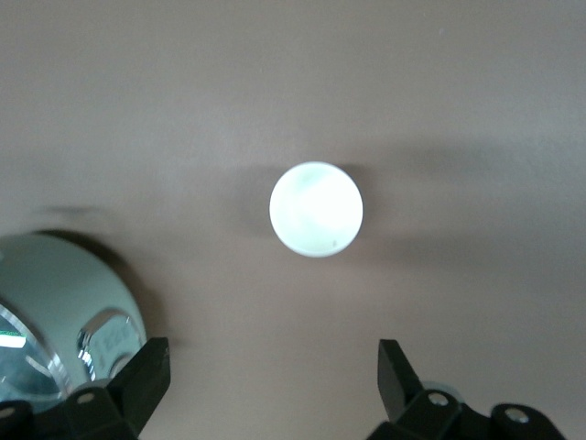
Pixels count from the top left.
| the cup from gripper fingertips (m) | 0.20 |
